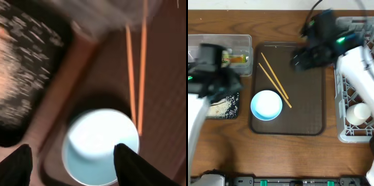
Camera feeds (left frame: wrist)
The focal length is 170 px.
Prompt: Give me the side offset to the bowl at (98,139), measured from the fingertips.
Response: Right by 48mm

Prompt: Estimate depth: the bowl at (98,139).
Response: 291mm

